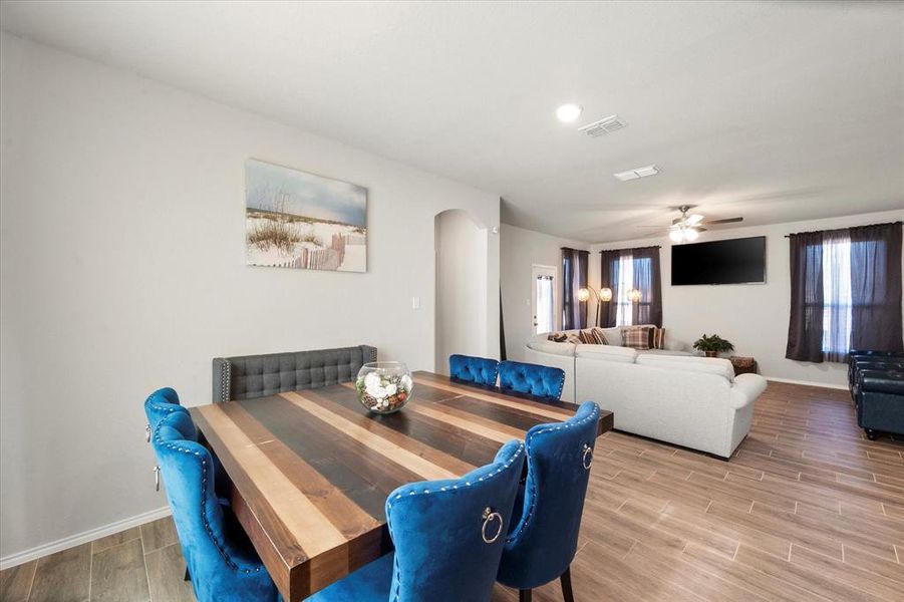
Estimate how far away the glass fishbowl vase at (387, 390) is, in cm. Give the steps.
Endpoints: (355, 386), (413, 386)
Actual size: about 28.7 cm
Size in the image = 413 - 355 = 58 px
Focal length: about 370 px
Depth = focal length * actual size / size in the image = 370 * 28.7 / 58 = 183.1 cm
